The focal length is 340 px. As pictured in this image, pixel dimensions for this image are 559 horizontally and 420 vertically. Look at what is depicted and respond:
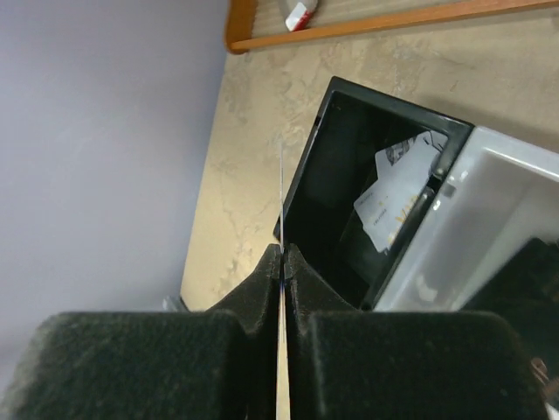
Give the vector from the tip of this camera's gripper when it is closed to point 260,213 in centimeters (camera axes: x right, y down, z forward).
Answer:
(-3.2, -1.7, 32.0)

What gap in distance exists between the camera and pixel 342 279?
0.320 meters

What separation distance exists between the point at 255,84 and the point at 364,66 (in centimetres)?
21.1

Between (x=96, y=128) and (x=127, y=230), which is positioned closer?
(x=96, y=128)

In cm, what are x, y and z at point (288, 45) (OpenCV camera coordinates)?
(0.4, -21.5, 43.6)

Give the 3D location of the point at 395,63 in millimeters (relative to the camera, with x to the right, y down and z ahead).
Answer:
(98, -135, 304)

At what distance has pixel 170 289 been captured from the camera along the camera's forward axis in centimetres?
73.1

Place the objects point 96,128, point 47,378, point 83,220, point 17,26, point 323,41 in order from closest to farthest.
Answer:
1. point 47,378
2. point 323,41
3. point 17,26
4. point 96,128
5. point 83,220

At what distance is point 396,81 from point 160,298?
63.3 cm

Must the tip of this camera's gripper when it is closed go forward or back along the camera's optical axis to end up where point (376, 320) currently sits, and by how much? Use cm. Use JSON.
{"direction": "back", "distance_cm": 11.5}

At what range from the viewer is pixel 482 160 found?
0.550 feet

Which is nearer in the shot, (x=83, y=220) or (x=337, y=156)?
(x=337, y=156)

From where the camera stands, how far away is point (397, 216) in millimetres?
282

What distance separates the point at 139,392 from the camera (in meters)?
0.030

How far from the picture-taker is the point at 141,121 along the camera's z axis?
0.577 m

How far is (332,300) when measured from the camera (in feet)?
0.282

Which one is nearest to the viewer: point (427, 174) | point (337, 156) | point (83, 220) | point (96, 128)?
point (427, 174)

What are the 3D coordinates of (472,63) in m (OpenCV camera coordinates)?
(0.138, -0.111, 0.249)

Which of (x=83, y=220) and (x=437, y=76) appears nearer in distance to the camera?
(x=437, y=76)

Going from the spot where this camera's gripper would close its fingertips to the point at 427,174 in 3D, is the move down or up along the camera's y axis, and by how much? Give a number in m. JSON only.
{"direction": "up", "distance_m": 0.047}

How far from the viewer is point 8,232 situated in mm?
533

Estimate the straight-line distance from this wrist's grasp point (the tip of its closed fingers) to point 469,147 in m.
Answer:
0.108

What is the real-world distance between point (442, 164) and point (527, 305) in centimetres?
10.6

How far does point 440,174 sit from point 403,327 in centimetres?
16.9

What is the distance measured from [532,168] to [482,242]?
0.076m

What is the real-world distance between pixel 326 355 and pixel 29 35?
24.19 inches

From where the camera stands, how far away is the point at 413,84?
0.945ft
